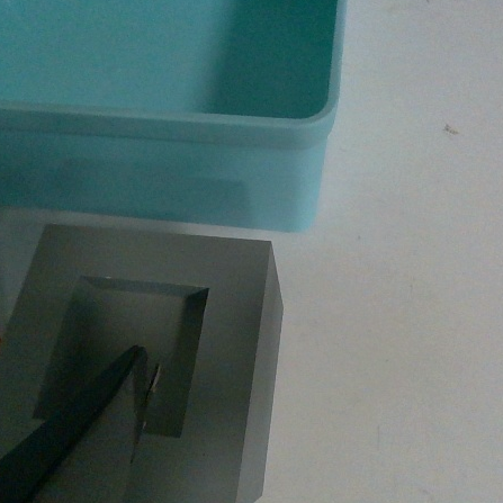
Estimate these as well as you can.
Tell me how far into the scene the matte gray square-recessed cube near (234, 335) sits, measured from the camera. In cm, please. A rough figure will do. Just the number.
Answer:
15
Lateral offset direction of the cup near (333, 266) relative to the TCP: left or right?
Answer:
no cup in view
